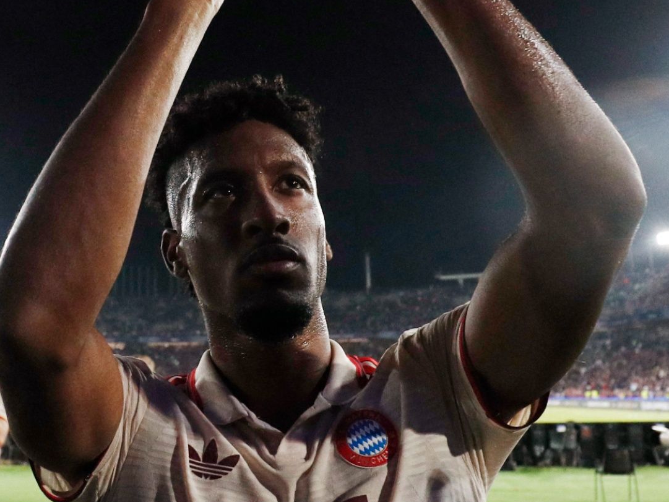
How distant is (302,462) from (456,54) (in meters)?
0.81

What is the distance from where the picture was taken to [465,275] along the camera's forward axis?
220 feet

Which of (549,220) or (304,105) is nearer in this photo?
(549,220)

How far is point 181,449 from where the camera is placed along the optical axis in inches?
63.0

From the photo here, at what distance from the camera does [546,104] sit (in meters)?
1.33

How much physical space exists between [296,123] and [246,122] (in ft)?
0.44

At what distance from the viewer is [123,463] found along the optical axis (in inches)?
61.5

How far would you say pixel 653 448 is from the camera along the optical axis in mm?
23131

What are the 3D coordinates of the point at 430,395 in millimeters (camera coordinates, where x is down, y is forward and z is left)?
(291, 1676, -193)

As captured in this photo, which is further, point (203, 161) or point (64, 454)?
point (203, 161)

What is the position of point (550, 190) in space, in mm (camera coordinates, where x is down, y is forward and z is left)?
(-95, 1339, -343)

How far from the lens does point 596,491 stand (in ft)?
54.9

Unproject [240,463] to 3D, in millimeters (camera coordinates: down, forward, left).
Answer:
(409, 1594, 180)

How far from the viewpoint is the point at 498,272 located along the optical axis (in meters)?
1.48

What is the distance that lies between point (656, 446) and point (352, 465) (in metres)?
23.6

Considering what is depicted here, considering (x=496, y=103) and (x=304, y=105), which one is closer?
(x=496, y=103)

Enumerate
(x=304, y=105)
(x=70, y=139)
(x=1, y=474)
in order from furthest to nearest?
1. (x=1, y=474)
2. (x=304, y=105)
3. (x=70, y=139)

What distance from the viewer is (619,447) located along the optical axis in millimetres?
19398

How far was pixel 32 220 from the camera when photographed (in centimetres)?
121

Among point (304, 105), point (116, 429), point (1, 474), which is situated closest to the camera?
point (116, 429)

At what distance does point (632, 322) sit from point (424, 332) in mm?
50990

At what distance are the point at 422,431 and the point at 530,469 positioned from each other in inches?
905

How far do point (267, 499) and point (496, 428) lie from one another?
0.46m
